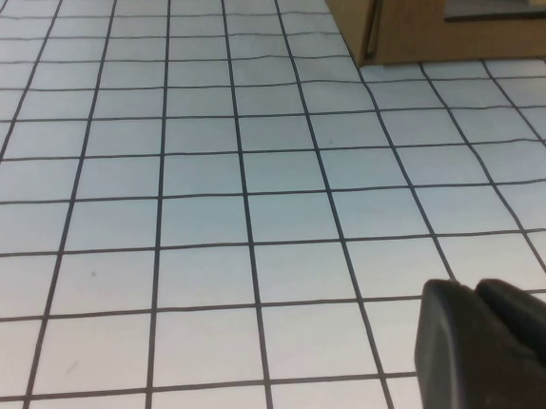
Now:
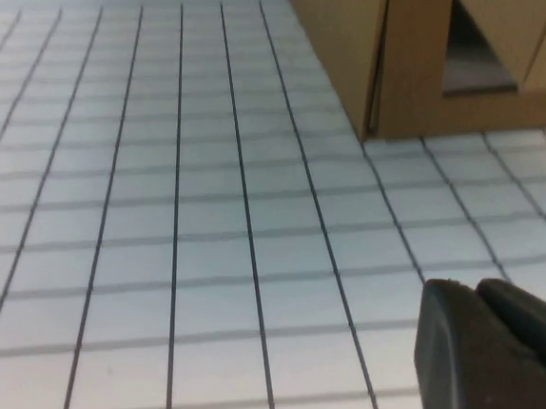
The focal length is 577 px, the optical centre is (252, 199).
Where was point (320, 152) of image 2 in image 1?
[315, 78]
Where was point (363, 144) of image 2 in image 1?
[360, 69]
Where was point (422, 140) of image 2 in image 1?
[421, 66]
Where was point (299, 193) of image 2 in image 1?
[291, 115]
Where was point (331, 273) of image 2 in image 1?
[324, 193]
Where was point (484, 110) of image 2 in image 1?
[486, 36]
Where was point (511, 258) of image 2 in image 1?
[508, 181]
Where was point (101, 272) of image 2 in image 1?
[86, 188]
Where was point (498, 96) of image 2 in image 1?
[501, 21]
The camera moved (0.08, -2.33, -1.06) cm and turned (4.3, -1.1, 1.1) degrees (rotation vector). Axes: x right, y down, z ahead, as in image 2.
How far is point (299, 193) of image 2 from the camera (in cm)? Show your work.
Match in image 1: (291, 115)
Lens distortion: small
Without the rotation = (291, 115) rotated by (-4.3, 1.1, -1.1) degrees = (301, 158)
Disparity in y = 158 − 193 = -35 px
Pixels from centre = 158 − 199 = -41 px
Depth = (focal length × move down − pixels from centre × move ahead) / disparity = (577 × (-2.33) − (-41) × (-1.06)) / (-35) = (-1344.41 − 43.46) / (-35) = -1387.87 / (-35) = 39.7 cm
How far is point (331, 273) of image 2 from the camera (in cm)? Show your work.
Match in image 1: (324, 193)
Lens distortion: small
Without the rotation = (324, 193) rotated by (-4.3, 1.1, -1.1) degrees = (336, 235)
Disparity in y = 235 − 273 = -38 px
Pixels from centre = 235 − 199 = 36 px
Depth = (focal length × move down − pixels from centre × move ahead) / disparity = (577 × (-2.33) − 36 × (-1.06)) / (-38) = (-1344.41 − (-38.16)) / (-38) = -1306.25 / (-38) = 34.4 cm
